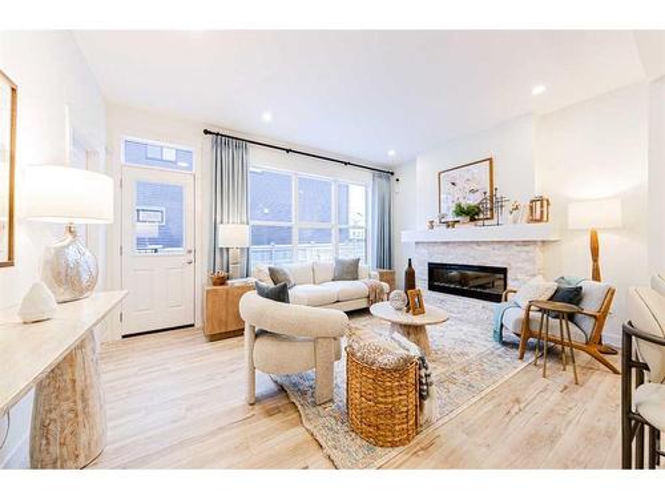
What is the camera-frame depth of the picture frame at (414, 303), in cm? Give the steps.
Edges: (414, 288), (417, 315)
Actual span across the view ≈ 24.7 cm
Span in the image = √((417 − 414)² + (315 − 288)²) = 27 px
Focal length ≈ 260 px
Depth = focal length × actual span ÷ span in the image = 260 × 24.7 ÷ 27 = 237.9 cm
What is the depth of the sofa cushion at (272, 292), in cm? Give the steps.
Edges: (255, 290), (289, 292)
Actual span across the view ≈ 24.8 cm
Span in the image = √((289 − 255)² + (292 − 290)²) = 34 px
Depth = focal length × actual span ÷ span in the image = 260 × 24.8 ÷ 34 = 189.6 cm
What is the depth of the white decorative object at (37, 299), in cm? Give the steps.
Edges: (37, 281), (37, 322)
Actual span across the view ≈ 17.3 cm
Span in the image = 322 − 281 = 41 px
Depth = focal length × actual span ÷ span in the image = 260 × 17.3 ÷ 41 = 109.7 cm
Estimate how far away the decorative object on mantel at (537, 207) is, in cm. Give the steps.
Edges: (539, 195), (539, 223)
Actual span across the view ≈ 35.1 cm
Span in the image = 223 − 195 = 28 px
Depth = focal length × actual span ÷ span in the image = 260 × 35.1 ÷ 28 = 325.9 cm
